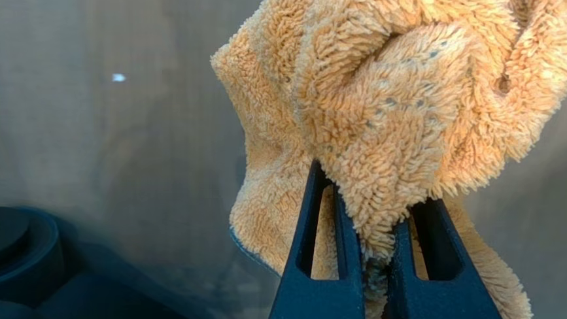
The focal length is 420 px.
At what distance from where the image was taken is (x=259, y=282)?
51.1 centimetres

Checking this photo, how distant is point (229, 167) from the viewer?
451 millimetres

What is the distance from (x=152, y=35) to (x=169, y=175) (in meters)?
0.144

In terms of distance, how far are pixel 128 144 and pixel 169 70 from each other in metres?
0.094

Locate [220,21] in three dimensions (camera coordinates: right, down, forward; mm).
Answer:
(-55, -124, 388)

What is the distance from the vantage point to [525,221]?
1.381 feet

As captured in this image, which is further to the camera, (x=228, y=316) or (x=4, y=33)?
(x=228, y=316)

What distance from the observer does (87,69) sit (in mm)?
427

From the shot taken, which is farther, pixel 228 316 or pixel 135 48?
pixel 228 316

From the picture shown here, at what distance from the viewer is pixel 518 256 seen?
44.4 centimetres

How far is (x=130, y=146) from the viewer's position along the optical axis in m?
0.456

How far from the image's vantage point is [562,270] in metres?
0.441

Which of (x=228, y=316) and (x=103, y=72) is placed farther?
(x=228, y=316)

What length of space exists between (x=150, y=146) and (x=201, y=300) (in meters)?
0.208

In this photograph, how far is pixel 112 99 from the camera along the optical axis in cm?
43.7

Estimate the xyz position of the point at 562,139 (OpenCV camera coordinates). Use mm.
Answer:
(268, -19, 377)

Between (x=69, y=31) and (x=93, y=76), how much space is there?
0.144ft

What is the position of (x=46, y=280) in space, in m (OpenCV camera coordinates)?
(-0.235, 0.122, 0.449)

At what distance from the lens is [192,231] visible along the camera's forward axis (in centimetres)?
49.2

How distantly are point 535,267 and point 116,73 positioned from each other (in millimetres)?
486

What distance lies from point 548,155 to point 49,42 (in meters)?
0.490
